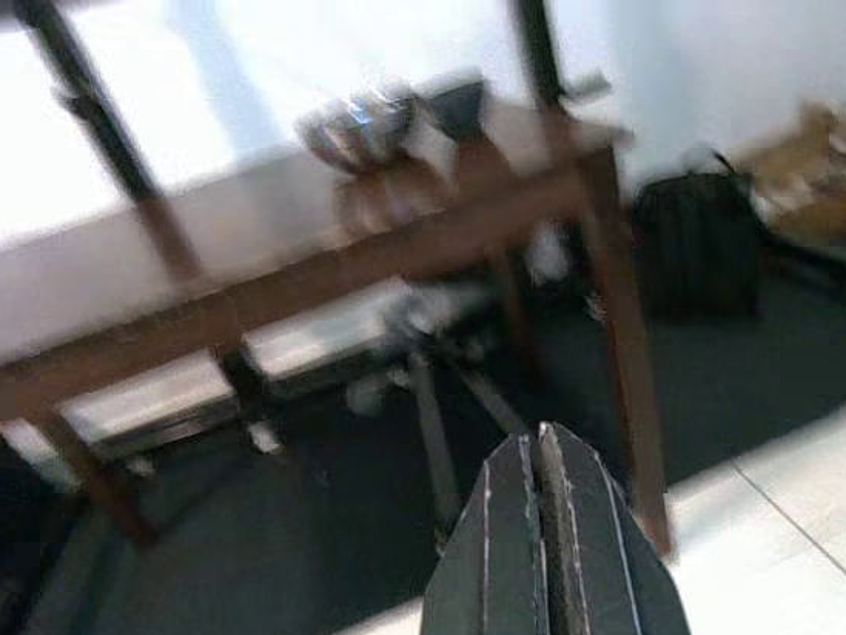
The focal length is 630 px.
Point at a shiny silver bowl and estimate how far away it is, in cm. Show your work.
Location: (355, 134)
Edge pixels: (308, 147), (411, 121)
Size in pixels = sqrt((411 - 308)**2 + (147 - 121)**2) = 106 px
Actual size ~ 13.8 cm
Depth = focal length * actual size / size in pixels = 630 * 13.8 / 106 = 82.0 cm
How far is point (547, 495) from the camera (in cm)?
8.8
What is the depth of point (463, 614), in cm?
7.1
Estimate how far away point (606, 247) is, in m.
0.690
